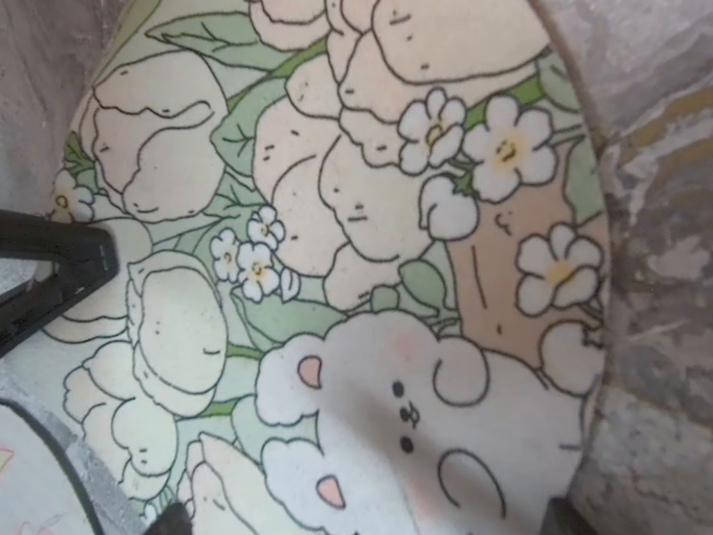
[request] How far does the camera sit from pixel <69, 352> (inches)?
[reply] About 7.6 in.
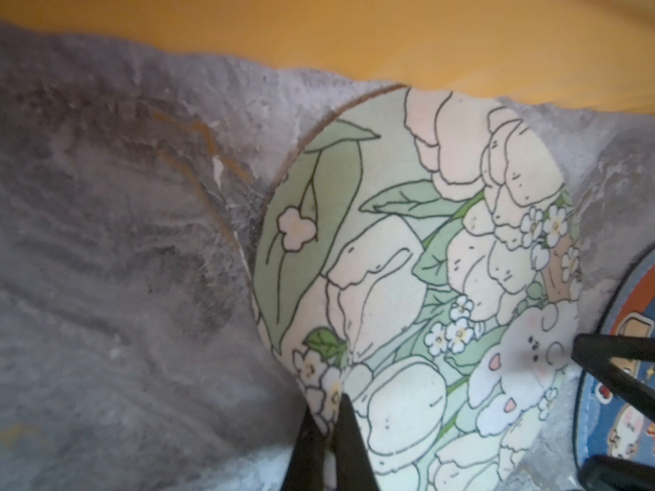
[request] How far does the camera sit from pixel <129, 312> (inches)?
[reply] About 2.9 in.
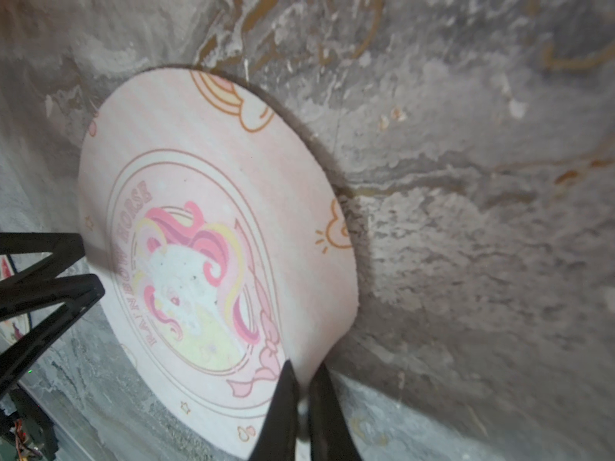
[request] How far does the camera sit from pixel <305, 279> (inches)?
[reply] About 3.5 in.
